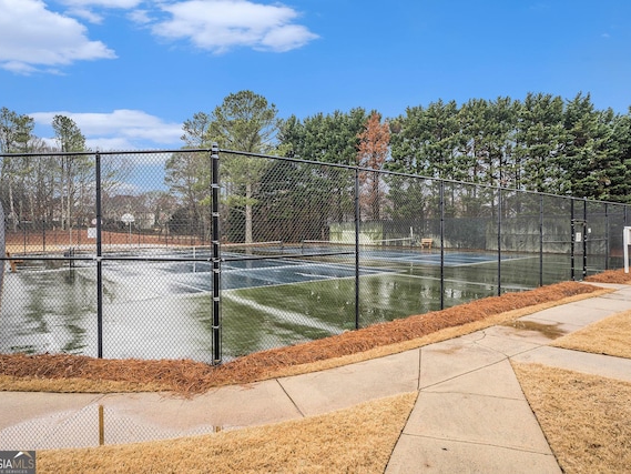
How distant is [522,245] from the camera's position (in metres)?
25.2

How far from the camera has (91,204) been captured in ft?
22.0

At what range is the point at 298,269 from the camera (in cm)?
1634

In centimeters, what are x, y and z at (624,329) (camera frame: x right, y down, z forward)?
(474, 141, 626)

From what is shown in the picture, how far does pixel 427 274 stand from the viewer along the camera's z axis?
1483 centimetres

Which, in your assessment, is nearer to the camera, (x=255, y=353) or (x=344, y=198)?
(x=255, y=353)

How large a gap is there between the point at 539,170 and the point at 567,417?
30.2m

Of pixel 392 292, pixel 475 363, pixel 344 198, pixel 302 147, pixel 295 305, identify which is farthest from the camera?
pixel 302 147

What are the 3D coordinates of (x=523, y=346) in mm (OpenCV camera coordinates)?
(2783, 1465, 5474)

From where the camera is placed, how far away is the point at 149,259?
15.3 feet

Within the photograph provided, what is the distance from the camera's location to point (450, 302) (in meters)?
9.35

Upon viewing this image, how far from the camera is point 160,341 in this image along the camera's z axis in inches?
243

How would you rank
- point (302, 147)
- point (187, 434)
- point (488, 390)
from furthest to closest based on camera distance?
point (302, 147), point (488, 390), point (187, 434)

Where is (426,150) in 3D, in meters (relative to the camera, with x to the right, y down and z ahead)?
(9.34, -7.29, 34.64)

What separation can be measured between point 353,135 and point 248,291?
100ft

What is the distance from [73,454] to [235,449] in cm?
111

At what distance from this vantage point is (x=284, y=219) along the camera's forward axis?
808 centimetres

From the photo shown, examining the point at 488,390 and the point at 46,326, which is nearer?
the point at 488,390

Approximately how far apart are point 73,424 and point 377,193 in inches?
693

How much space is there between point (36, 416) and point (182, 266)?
48.7ft

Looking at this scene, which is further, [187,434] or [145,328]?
[145,328]

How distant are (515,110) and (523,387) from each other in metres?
34.1

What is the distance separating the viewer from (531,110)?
31.9 metres
